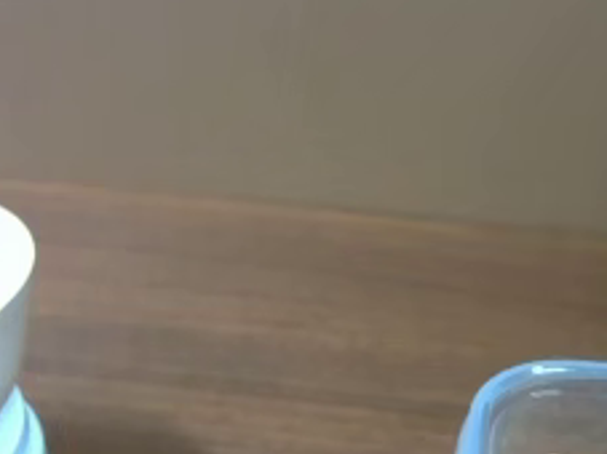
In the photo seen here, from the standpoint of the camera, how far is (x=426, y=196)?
0.62 metres

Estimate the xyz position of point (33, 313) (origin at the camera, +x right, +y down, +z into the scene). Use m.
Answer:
(-0.141, 0.047, 0.511)

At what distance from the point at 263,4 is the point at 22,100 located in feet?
0.61

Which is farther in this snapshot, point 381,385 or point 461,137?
point 461,137

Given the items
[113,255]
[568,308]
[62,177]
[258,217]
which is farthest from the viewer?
[62,177]

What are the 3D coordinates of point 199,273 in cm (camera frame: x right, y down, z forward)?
(-5.9, 2.9, 55.4)

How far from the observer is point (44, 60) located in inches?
25.36

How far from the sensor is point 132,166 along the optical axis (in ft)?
2.18

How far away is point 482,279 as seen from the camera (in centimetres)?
54.5

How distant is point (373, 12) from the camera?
579mm

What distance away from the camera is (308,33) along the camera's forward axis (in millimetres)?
595

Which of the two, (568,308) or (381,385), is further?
(568,308)

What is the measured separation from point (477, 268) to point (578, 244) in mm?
89

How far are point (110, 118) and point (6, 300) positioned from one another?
35.3 centimetres

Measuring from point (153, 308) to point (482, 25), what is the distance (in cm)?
27.3

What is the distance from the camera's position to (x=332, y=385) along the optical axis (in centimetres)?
44.1

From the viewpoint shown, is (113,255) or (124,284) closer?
(124,284)

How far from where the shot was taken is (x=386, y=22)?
58.0 centimetres

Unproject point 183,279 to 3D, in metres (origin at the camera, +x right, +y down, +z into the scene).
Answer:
(-0.068, 0.031, 0.546)

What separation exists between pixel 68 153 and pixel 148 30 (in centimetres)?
11.3

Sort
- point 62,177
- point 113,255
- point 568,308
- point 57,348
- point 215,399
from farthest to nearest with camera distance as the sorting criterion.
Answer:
point 62,177
point 113,255
point 568,308
point 57,348
point 215,399

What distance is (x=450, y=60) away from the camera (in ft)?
1.90

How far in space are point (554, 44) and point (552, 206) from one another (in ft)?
0.39
